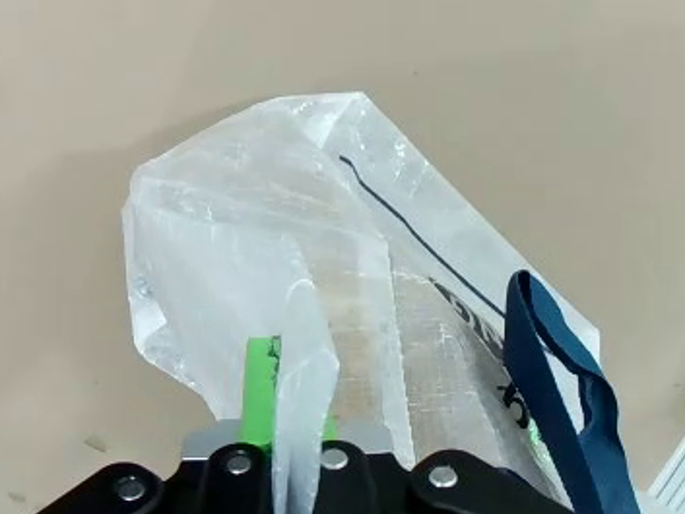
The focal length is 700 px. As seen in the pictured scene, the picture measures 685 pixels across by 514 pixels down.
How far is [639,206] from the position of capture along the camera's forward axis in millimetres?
451

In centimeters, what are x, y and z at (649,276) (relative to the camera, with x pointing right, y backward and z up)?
(21.8, -47.0, -1.7)

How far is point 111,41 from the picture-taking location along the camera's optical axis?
31.0 cm

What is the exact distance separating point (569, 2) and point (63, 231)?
0.32 m

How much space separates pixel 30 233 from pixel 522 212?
10.98 inches

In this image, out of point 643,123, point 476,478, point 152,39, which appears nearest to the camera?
point 476,478

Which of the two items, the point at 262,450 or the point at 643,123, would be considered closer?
the point at 262,450

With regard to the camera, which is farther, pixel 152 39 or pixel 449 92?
pixel 449 92

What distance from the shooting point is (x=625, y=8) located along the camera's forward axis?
412mm

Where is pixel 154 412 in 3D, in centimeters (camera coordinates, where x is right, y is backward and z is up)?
(-10.0, -36.5, -8.5)

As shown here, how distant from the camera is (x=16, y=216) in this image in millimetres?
315

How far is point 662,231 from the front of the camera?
0.47 m

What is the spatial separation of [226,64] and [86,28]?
0.07 metres

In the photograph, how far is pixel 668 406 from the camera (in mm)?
514

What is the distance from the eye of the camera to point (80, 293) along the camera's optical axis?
13.22 inches

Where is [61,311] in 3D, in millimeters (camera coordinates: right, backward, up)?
(-141, -334, -29)

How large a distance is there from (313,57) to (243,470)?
27.8 cm

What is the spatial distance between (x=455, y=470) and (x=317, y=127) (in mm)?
252

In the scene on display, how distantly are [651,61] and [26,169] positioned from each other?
0.39 metres

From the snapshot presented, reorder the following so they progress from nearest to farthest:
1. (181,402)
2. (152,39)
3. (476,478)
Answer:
(476,478) < (152,39) < (181,402)

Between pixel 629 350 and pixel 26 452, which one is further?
pixel 629 350

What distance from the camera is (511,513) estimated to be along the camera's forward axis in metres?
0.10

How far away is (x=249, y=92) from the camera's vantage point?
1.119 ft
